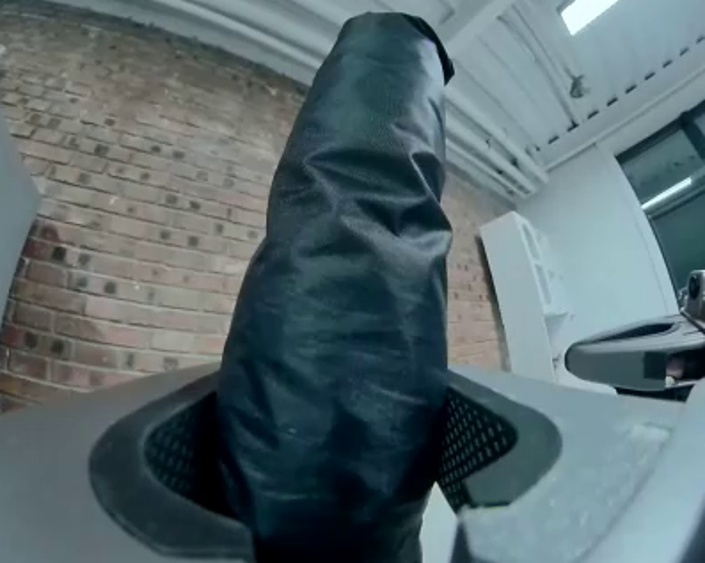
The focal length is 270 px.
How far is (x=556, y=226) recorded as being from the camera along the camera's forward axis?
7.411 ft

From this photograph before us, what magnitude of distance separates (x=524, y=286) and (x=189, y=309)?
1.639 meters

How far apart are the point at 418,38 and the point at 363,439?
167 mm

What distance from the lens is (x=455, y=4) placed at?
1.005m

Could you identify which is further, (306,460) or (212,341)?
(212,341)

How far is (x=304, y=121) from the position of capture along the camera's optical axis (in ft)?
0.301

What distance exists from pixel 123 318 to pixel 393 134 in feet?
2.537

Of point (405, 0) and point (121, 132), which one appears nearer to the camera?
point (121, 132)

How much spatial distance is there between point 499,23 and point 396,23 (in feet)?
6.535

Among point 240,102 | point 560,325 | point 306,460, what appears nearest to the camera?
point 306,460

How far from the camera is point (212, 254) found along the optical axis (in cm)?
73.7

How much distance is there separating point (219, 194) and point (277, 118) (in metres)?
0.503

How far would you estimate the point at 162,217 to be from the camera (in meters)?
0.663

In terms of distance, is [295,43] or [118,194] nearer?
[118,194]

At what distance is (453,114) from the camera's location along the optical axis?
1.499 m

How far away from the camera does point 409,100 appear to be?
3.57 inches

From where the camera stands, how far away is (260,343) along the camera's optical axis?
0.244 feet

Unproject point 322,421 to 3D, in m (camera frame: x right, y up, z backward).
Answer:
(-0.008, -0.039, -0.072)

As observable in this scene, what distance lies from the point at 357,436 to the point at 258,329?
0.041 m

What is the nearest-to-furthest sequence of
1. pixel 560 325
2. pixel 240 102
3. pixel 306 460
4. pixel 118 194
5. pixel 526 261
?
pixel 306 460, pixel 118 194, pixel 240 102, pixel 526 261, pixel 560 325

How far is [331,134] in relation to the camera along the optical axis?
0.087m

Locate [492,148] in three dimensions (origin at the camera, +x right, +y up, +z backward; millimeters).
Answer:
(1123, 997, -1808)

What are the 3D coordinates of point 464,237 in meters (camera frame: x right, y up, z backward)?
(0.726, 0.268, -1.662)
